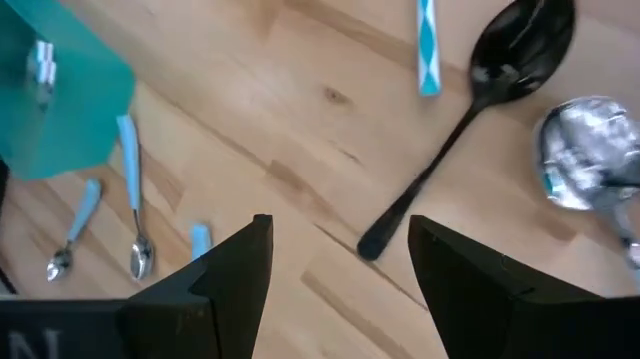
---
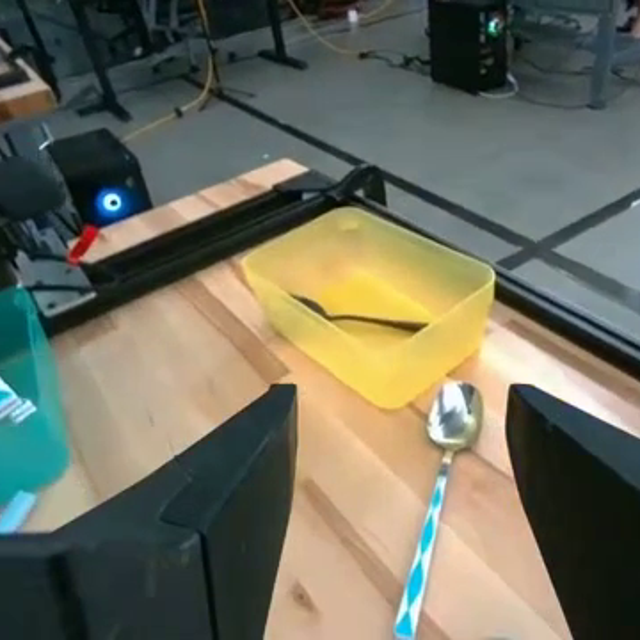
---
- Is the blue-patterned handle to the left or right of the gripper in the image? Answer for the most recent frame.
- Right
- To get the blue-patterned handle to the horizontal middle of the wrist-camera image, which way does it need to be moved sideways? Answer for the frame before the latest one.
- Right
